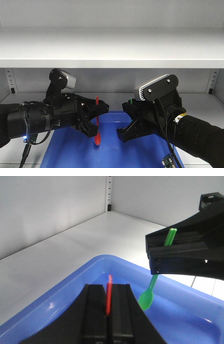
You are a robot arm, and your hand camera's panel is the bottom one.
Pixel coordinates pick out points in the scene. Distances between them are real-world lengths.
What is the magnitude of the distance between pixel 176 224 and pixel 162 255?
35 millimetres

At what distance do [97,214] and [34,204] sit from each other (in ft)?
0.836

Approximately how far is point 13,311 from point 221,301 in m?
0.325

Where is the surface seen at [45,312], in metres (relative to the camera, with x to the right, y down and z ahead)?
(-0.094, 0.090, 0.260)

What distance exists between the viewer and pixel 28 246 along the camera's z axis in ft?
1.443

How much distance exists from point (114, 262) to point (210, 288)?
7.74 inches

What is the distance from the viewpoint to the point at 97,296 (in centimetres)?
9.6

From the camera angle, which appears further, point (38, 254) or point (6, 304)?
point (38, 254)

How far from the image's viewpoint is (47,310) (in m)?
0.262

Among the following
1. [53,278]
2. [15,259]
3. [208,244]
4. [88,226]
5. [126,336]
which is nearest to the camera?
[126,336]

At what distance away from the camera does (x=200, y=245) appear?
0.136 metres

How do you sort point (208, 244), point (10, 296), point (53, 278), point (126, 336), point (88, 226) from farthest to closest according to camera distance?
point (88, 226)
point (53, 278)
point (10, 296)
point (208, 244)
point (126, 336)

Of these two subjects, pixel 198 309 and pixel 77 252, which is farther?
pixel 77 252

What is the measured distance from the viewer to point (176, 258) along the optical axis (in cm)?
14.3

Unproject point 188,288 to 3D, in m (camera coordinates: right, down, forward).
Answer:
(0.132, 0.060, 0.287)

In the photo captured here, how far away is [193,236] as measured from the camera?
14.2 centimetres

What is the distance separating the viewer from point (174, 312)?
11.23 inches

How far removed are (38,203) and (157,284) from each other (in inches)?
12.99

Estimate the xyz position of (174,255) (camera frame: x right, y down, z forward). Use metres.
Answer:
(0.054, 0.003, 0.141)

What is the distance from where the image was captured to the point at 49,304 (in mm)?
265

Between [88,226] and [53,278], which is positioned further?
[88,226]

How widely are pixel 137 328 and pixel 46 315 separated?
224 mm

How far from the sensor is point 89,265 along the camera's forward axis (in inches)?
13.22
